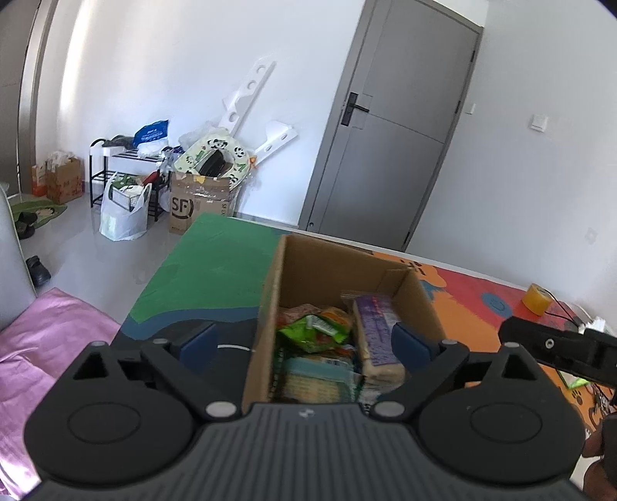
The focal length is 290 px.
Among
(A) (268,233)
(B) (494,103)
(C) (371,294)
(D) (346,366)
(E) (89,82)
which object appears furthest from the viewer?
(E) (89,82)

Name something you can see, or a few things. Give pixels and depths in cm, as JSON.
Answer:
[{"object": "cardboard box", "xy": [346, 277], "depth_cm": 32.6}, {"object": "green packet", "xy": [312, 327], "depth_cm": 22.9}]

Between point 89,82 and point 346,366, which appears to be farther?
point 89,82

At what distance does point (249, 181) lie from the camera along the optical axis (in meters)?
1.888

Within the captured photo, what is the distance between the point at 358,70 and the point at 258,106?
0.686m

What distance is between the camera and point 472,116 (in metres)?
1.494

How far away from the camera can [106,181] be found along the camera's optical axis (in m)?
1.709

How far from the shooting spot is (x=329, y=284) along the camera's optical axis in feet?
1.074

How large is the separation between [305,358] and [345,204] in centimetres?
187.2

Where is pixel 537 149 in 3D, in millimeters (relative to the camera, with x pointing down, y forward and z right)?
(-508, 948, 1085)

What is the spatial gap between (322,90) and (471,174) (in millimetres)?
1060

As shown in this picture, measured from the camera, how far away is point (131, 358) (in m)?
0.080

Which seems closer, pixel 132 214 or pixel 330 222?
pixel 132 214

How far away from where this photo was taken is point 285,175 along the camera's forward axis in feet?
6.157

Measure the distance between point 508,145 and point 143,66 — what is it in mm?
2317

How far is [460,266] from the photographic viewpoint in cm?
146.9

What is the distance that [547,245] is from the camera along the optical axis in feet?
2.878

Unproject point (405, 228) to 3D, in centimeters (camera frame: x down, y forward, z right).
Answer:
(-22.7, 212.4, 76.7)
